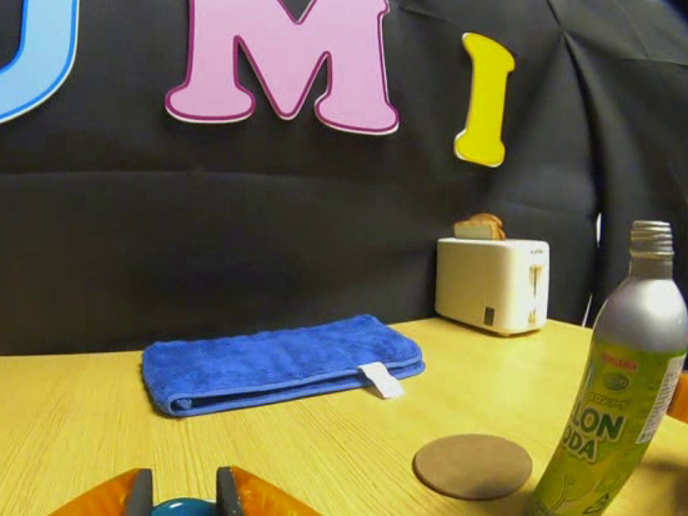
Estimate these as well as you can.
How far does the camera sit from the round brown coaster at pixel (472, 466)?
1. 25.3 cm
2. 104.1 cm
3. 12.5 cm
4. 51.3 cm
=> 1
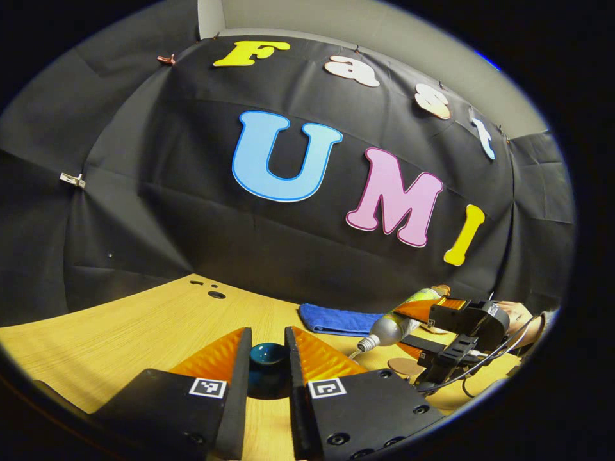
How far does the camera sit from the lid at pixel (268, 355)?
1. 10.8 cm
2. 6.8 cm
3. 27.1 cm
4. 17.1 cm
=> 1
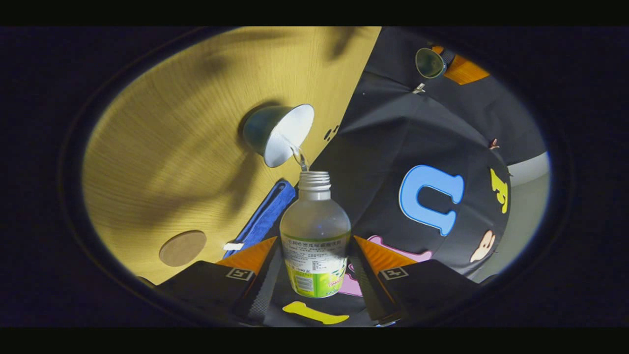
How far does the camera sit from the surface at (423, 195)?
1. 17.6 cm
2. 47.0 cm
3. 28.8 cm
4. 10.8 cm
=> 2
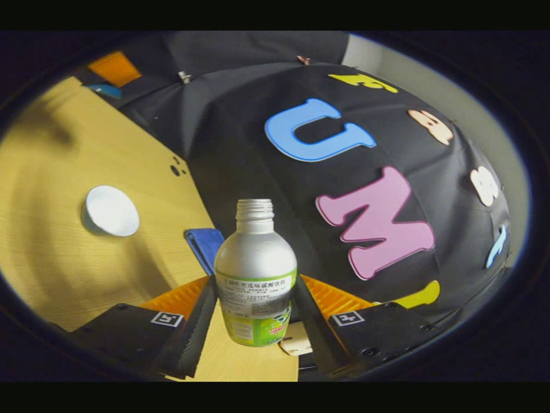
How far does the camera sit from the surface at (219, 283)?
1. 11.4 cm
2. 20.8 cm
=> 1
